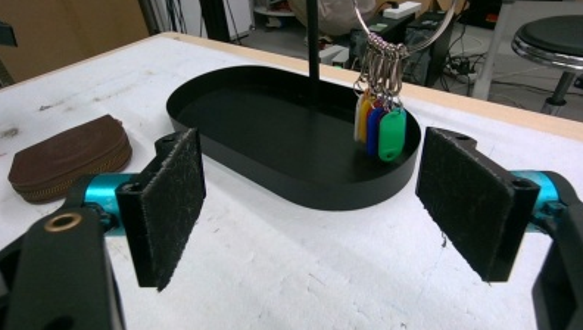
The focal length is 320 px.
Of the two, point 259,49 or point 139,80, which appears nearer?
point 139,80

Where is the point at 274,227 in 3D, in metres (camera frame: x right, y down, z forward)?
(-0.013, 0.050, 0.253)

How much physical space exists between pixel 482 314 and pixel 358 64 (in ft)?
5.216

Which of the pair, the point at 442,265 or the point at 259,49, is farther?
the point at 259,49

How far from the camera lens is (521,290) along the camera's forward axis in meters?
0.199

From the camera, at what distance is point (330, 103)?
0.380m

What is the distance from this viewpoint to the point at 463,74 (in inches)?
71.17

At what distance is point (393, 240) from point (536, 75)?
2.064m

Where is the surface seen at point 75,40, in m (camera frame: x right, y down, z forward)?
(-1.135, -0.655, 1.651)

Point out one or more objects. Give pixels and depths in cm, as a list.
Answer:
- key tags (383,128): 27.5 cm

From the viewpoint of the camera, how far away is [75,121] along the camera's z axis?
415 mm

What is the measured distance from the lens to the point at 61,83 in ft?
1.722

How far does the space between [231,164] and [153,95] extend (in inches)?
9.23

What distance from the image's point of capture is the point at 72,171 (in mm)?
289

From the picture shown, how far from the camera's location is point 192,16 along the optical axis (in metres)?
2.087

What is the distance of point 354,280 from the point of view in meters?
0.213

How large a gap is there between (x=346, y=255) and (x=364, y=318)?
4.5 cm

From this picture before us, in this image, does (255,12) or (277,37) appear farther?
(255,12)
